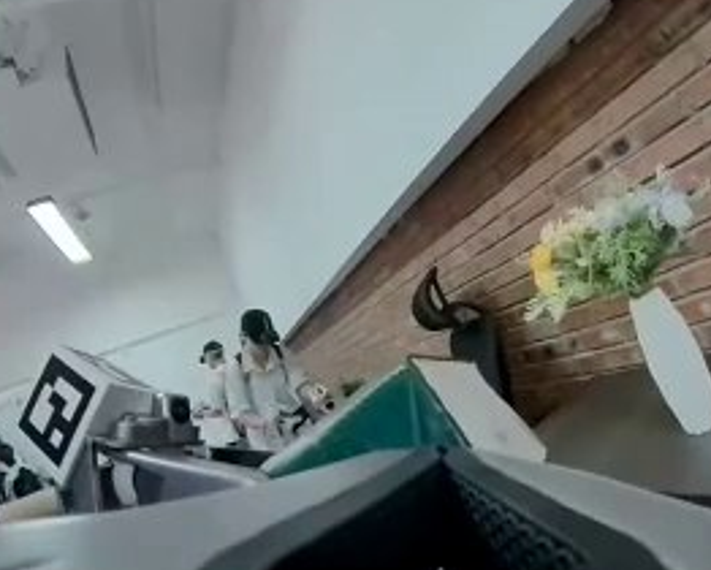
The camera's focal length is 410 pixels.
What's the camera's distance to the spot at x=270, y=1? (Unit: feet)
5.2
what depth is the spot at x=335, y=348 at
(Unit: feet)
8.8
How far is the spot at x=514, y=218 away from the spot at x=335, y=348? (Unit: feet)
6.2
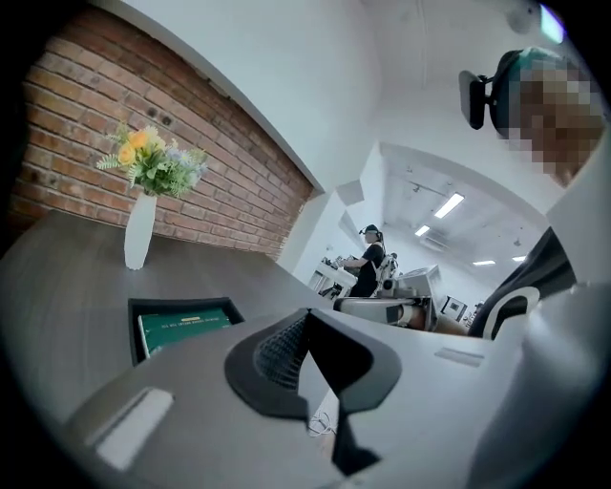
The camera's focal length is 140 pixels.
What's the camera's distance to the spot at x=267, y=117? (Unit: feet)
1.6
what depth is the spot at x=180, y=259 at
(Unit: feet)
1.4
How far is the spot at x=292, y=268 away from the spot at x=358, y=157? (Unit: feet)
3.5
